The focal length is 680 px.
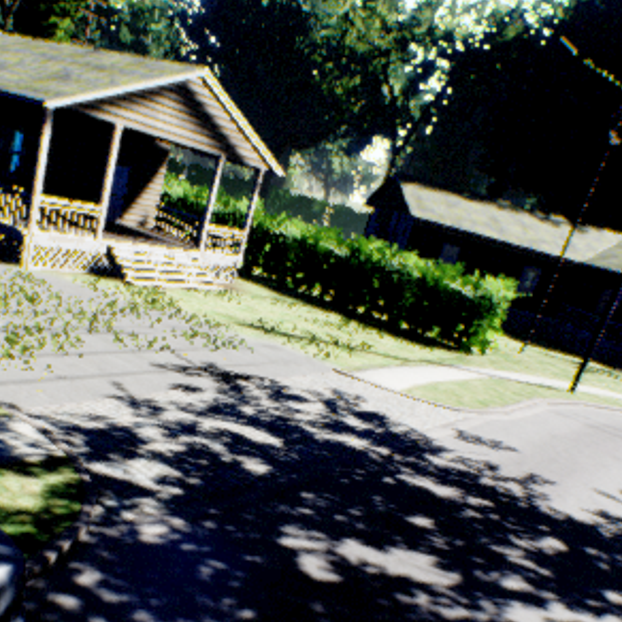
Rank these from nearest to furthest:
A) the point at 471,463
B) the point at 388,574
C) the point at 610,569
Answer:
1. the point at 388,574
2. the point at 610,569
3. the point at 471,463

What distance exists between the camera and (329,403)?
14.5 m

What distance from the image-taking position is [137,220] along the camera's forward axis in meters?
29.4

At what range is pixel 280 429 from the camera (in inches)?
469

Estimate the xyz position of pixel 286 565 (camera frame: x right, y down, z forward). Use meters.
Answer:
(-0.28, 2.93, 7.45)

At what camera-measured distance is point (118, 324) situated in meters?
16.2

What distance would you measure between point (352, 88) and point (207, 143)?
114 feet

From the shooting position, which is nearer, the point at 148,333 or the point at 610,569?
the point at 610,569

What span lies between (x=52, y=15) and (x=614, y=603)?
193ft

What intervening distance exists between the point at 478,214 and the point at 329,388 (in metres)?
29.4

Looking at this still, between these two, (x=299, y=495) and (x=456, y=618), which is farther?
(x=299, y=495)

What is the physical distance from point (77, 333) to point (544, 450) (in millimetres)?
10872

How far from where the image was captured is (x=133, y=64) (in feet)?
74.3

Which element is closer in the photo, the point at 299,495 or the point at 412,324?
the point at 299,495

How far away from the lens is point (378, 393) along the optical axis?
16.7 m

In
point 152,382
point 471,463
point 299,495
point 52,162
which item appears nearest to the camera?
point 299,495

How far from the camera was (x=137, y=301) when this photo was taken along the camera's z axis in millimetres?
19469

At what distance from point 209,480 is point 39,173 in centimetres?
1311

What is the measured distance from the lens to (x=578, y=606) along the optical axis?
875 cm

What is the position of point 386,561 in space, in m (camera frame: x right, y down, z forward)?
(0.95, 3.16, 8.32)

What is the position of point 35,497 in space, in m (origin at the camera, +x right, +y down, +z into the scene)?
(-3.08, 2.07, 7.06)

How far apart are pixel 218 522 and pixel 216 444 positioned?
8.12ft

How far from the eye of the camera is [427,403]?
17155 millimetres
